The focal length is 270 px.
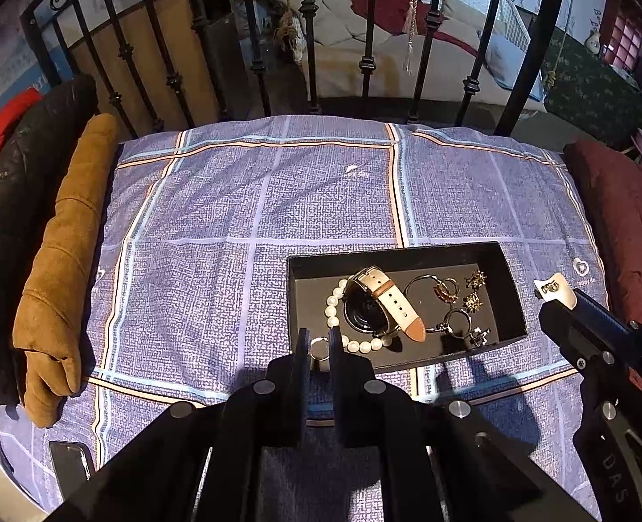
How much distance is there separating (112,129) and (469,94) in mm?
685

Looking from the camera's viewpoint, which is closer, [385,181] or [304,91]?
[385,181]

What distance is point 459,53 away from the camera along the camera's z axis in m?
0.831

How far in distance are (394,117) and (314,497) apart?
1.157 m

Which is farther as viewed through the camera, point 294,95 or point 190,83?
point 294,95

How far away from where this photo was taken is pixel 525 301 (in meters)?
0.227

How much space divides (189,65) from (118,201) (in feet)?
1.312

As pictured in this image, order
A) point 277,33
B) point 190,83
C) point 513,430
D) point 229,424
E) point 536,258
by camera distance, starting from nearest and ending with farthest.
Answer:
point 229,424 < point 513,430 < point 536,258 < point 190,83 < point 277,33

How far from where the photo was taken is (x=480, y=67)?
1.234 feet

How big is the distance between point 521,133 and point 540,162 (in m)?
0.990

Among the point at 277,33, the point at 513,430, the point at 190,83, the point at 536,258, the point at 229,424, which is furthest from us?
the point at 277,33

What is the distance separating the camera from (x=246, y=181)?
0.304m

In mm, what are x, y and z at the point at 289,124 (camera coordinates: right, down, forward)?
(-44, -195, 355)

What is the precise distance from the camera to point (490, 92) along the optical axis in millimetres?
760

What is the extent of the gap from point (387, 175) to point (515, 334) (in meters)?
0.218

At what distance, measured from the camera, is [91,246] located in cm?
24.5

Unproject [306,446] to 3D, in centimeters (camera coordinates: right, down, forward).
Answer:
(-1.1, 14.3, 17.6)

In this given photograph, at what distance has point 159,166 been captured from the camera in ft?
1.080

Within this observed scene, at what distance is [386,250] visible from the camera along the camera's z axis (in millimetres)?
216

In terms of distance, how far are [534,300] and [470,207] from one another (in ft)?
0.430

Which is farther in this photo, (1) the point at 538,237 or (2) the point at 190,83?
(2) the point at 190,83

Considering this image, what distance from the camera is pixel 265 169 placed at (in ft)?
1.023

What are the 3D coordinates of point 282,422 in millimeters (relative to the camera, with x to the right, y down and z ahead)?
(-11, 46, 67)
